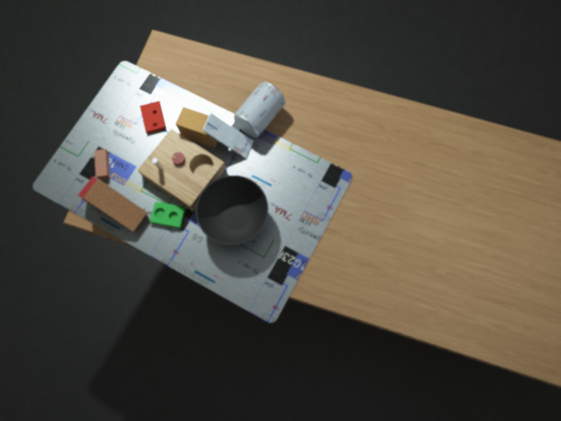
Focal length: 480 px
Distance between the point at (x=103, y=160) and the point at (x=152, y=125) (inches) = 5.4 inches
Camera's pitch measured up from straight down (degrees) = 16°
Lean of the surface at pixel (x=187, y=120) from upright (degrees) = 90°
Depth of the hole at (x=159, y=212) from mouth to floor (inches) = 0.3 inches
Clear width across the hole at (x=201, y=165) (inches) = 2.1 inches
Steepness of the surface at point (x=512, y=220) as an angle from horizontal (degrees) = 0°
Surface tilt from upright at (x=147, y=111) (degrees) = 90°
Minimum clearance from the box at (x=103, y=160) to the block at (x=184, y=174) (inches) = 2.9 inches
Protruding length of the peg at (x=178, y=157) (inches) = 0.4 inches
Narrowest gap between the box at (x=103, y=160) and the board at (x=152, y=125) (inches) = 3.9 inches
